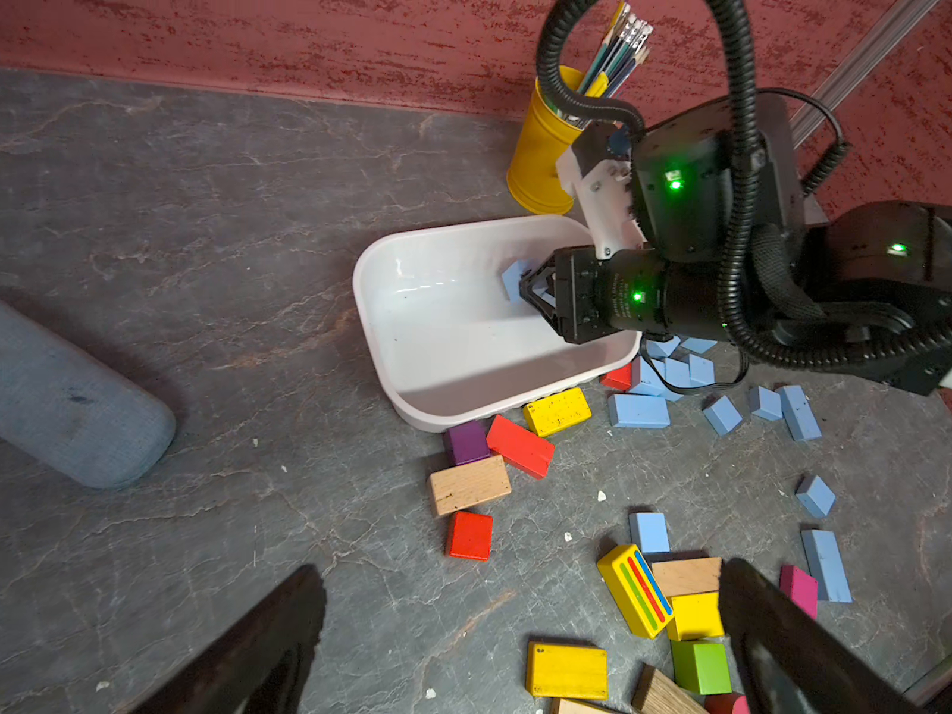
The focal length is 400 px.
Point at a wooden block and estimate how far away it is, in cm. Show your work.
Pixel: (476, 482)
Endpoints: (432, 496), (506, 474)
Span in pixels = √((506 - 432)² + (496 - 474)²) = 77 px
True span ≈ 5.9 cm
Depth = focal length · true span / span in pixels = 400 · 5.9 / 77 = 30.6 cm
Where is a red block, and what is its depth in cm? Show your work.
Pixel: (469, 531)
Endpoints: (448, 532), (491, 539)
Span in pixels = √((491 - 448)² + (539 - 532)²) = 44 px
True span ≈ 3.2 cm
Depth = focal length · true span / span in pixels = 400 · 3.2 / 44 = 29.1 cm
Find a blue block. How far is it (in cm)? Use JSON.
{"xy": [826, 566], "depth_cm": 39.4}
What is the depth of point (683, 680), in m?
0.31
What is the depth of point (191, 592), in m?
0.26
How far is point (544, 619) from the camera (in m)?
0.31
